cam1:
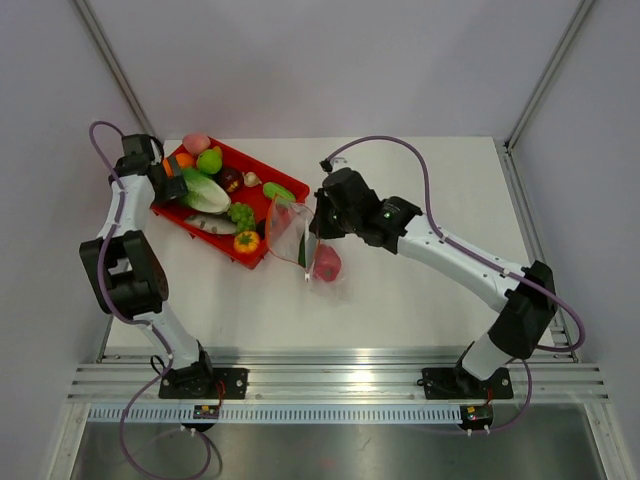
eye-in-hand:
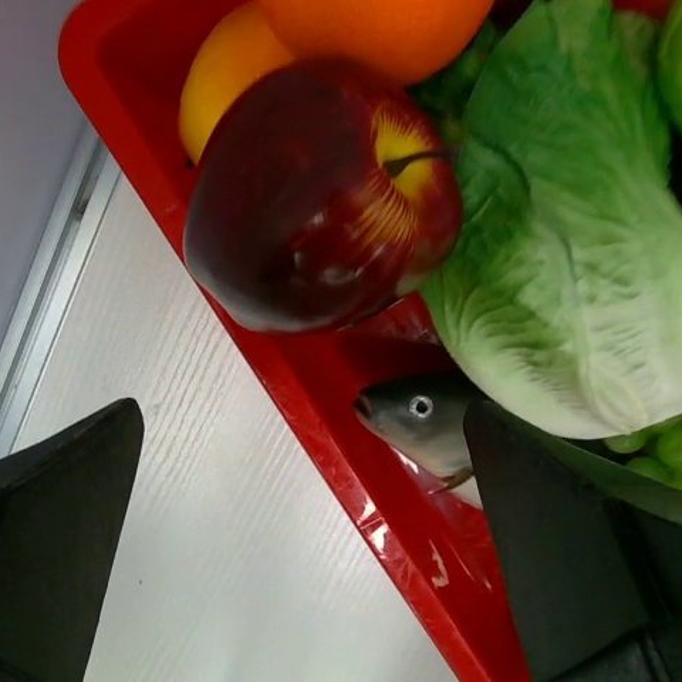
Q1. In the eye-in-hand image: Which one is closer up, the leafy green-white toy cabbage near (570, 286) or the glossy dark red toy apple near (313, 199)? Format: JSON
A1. {"result": "glossy dark red toy apple"}

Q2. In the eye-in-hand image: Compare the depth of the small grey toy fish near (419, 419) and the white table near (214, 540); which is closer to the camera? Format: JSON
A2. {"result": "small grey toy fish"}

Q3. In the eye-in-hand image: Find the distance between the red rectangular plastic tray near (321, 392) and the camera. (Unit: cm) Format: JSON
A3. {"result_cm": 22.4}

